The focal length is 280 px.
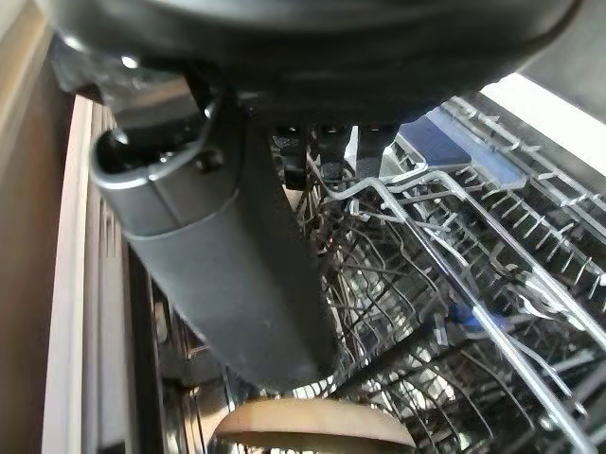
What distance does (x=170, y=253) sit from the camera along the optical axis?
2.38 inches

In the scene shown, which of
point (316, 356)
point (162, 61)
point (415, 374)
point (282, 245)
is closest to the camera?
point (162, 61)

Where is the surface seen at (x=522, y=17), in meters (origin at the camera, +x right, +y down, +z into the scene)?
(0.034, -0.034, 0.045)

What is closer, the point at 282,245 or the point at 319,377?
the point at 282,245

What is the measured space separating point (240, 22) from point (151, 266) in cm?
5.1

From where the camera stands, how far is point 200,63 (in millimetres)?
47

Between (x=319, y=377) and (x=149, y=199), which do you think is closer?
(x=149, y=199)

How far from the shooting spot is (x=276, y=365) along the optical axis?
3.76 inches

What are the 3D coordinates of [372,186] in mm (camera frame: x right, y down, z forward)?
(38, -27, 160)

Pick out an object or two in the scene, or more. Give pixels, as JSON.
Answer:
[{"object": "dishwasher rack", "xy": [472, 284]}, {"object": "plate", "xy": [313, 427]}]

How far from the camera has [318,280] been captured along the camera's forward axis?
0.285ft

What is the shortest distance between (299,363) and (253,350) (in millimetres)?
21

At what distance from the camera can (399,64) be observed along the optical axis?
0.052m

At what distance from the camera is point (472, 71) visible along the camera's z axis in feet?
0.181

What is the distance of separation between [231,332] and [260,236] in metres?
0.033

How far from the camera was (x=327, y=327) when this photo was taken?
0.322 feet

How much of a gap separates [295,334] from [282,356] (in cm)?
1.0

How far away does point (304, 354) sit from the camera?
96 mm
